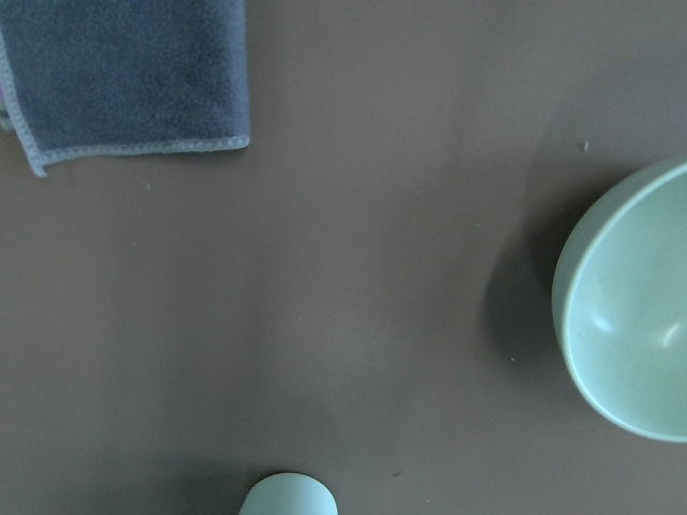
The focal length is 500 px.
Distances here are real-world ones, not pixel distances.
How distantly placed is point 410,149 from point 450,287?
76 mm

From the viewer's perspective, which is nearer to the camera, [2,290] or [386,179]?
[386,179]

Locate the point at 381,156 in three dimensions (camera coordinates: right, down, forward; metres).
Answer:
(0.018, -0.049, 0.241)

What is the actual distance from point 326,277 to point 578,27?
0.166 metres

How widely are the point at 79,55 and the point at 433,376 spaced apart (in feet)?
0.779

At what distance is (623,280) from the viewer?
251 millimetres

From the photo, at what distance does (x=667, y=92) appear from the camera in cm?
23.1

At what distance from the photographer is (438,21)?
22.1cm

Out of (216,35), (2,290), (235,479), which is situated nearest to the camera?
(216,35)

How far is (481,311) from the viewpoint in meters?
0.269

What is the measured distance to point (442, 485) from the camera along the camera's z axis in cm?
30.8

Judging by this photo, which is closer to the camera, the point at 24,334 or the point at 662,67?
the point at 662,67

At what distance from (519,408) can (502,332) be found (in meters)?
0.052

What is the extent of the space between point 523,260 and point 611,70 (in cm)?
9.8

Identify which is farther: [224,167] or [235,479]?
[235,479]

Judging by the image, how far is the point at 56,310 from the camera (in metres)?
0.269

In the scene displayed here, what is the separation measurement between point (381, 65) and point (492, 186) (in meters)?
0.079

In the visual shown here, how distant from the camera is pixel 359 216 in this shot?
0.823ft

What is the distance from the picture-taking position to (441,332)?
0.273 meters

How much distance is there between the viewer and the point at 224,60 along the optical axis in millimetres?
214

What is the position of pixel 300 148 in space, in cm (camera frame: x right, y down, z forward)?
(-2.2, -5.2, 24.0)

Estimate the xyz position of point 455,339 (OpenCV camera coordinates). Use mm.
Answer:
(61, 46, 274)

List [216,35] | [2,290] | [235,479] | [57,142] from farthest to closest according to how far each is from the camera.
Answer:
[235,479] > [2,290] > [57,142] > [216,35]
